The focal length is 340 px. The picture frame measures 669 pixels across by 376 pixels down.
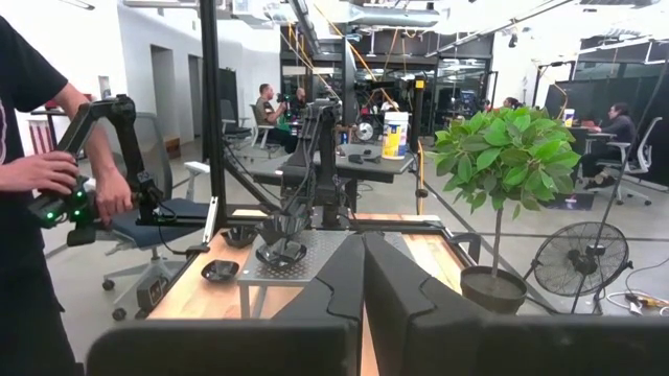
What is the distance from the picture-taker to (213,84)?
975mm

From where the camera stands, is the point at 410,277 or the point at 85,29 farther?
the point at 85,29

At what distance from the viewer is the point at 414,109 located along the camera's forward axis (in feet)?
5.503

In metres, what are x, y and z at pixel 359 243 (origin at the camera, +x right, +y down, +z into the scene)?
(0.008, 0.015, 0.095)

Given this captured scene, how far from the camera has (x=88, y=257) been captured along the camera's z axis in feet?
8.257

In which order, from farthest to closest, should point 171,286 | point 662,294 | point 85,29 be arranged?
point 85,29
point 662,294
point 171,286

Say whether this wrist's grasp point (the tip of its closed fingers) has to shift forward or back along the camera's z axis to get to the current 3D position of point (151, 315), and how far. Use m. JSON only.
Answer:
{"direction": "forward", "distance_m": 0.554}

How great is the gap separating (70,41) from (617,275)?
601.8 centimetres

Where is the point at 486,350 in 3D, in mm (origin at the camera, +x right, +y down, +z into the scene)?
(18, 18, 39)

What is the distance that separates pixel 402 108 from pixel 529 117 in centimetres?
120.6

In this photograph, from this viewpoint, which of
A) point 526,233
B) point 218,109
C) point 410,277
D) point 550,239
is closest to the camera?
point 410,277

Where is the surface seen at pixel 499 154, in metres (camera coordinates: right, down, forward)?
(0.250, -0.054, 0.501)

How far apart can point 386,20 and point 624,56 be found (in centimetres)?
344.0

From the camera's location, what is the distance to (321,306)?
6.1 centimetres

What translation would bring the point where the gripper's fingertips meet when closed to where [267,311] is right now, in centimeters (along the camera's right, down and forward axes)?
(-14.2, 23.2, 58.9)

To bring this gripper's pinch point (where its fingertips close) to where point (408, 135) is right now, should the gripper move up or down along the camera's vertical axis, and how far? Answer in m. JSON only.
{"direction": "up", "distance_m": 0.285}

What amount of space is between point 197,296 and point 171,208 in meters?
0.567

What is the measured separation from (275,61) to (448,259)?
5.383 m

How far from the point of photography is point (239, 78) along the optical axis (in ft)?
18.492

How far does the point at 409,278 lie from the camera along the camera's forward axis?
0.243 ft

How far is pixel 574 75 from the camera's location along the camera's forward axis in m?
4.928

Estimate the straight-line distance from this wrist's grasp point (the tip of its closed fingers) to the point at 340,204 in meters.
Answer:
1.010

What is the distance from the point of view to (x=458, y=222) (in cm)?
335.8

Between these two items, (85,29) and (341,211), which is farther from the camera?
(85,29)

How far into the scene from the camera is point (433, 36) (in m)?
5.633

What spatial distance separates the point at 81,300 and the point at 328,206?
1883mm

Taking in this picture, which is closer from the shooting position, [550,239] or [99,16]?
[550,239]
